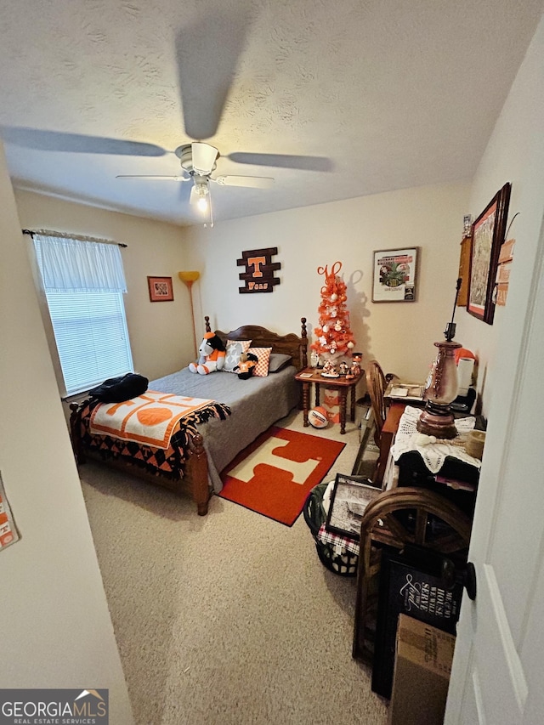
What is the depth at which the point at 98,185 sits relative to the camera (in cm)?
244

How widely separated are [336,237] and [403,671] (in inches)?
132

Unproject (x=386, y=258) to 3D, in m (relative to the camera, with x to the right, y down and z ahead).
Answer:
(1.23, -1.11, 3.00)

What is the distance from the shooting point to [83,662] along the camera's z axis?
821mm

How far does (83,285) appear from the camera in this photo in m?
2.94

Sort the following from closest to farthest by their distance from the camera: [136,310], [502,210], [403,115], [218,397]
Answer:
1. [502,210]
2. [403,115]
3. [218,397]
4. [136,310]

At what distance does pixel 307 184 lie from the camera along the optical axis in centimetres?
257

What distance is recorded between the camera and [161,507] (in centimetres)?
211

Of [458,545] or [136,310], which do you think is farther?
[136,310]

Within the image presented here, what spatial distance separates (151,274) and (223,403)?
2.27 meters

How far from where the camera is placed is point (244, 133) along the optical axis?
171cm

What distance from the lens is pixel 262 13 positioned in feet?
3.18

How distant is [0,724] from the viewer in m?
0.66

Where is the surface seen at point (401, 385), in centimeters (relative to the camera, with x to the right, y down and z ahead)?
(100, 18, 215)

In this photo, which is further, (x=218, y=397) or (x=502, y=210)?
(x=218, y=397)

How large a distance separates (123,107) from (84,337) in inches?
90.9

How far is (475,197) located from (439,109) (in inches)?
39.9

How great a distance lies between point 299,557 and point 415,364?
234cm

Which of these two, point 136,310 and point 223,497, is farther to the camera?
point 136,310

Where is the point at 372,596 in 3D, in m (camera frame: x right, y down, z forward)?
(0.41, 0.96, 1.14)

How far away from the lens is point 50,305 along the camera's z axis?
2730 mm

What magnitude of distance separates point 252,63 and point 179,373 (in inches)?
116

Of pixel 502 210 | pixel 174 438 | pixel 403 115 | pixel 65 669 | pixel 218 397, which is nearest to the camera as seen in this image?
pixel 65 669
